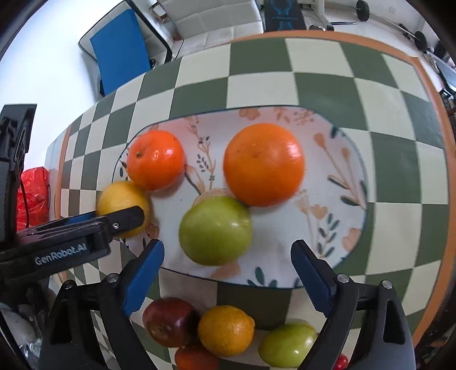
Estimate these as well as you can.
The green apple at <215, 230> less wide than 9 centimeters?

yes

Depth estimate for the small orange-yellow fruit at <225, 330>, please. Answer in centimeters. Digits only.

11.8

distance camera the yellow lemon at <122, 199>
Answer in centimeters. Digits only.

14.5

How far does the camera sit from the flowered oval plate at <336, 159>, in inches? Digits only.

5.0

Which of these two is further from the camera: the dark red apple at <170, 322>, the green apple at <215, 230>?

dark red apple

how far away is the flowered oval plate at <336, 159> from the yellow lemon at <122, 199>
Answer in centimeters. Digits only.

19.6

